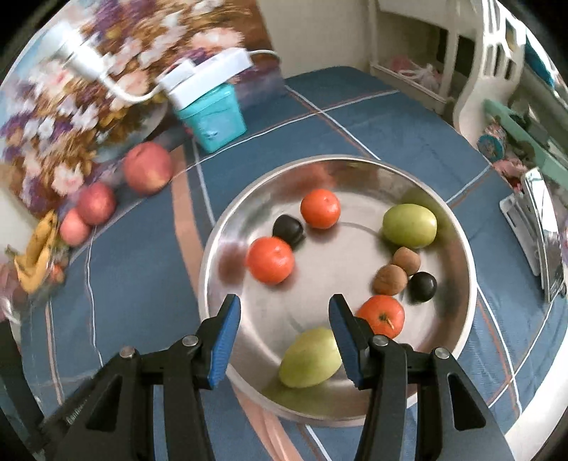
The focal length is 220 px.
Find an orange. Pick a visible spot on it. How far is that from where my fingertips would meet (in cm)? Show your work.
Where the fingertips would meet: pixel (284, 303), depth ≈ 12.9 cm
Orange: pixel (320, 209), depth ≈ 18.6 cm
Ahead = object depth - fingertip depth = 18.6 - 12.9 = 5.7 cm
Right of the fingertips ≈ 3.1 cm
Down from the fingertips ≈ -6.6 cm
Straight-line distance = sqrt(ahead^2 + right^2 + down^2) = sqrt(5.7^2 + 3.1^2 + (-6.6)^2) = 9.3 cm
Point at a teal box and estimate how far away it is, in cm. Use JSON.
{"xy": [216, 122], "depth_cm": 25.3}
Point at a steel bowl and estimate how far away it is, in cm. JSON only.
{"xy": [342, 258], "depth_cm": 19.3}
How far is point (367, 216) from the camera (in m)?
0.203
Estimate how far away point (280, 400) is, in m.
0.127
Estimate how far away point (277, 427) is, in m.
0.137
